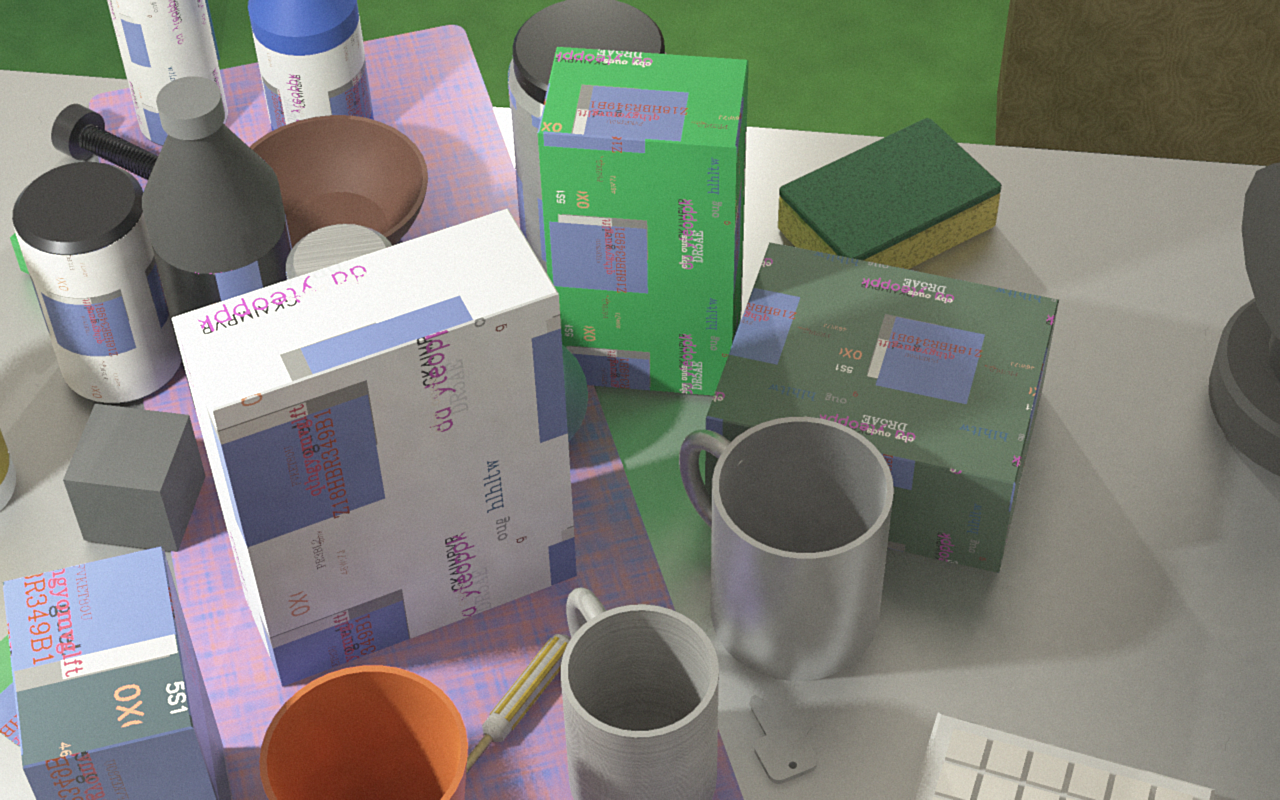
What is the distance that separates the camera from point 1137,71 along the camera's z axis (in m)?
2.523

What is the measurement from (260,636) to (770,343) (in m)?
0.291

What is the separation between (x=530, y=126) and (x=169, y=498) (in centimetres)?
26.6

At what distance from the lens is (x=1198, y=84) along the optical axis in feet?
8.286

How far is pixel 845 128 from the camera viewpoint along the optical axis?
104.93 inches

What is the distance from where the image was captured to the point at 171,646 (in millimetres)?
884

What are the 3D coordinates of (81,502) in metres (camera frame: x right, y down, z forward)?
(-0.278, 0.051, 1.094)

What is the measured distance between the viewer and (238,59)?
2.766 metres

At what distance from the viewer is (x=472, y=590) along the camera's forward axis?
1.070m

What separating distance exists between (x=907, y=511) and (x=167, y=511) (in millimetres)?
366

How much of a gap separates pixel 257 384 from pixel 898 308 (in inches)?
14.12

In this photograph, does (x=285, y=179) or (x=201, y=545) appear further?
(x=285, y=179)

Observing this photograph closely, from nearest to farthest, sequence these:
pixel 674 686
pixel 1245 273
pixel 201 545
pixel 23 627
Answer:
pixel 23 627 < pixel 674 686 < pixel 201 545 < pixel 1245 273

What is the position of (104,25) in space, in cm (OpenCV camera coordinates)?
(-68.4, -47.9, 281.4)

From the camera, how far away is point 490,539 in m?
1.047

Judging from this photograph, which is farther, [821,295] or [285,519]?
[821,295]

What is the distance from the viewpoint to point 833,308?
3.673 feet
